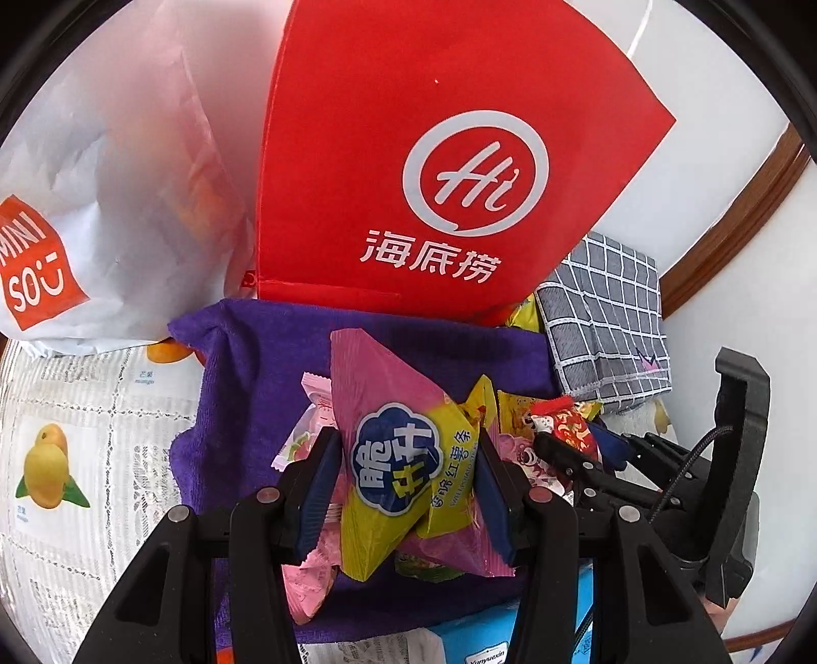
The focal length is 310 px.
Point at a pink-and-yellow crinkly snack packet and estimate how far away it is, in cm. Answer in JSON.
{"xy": [409, 443], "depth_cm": 9.6}
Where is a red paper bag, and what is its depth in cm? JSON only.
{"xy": [447, 146], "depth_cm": 12.7}
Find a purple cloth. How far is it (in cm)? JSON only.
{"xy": [259, 349], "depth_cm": 20.0}
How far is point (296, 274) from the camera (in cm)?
19.2
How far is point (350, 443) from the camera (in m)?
0.10
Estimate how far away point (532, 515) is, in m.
0.07
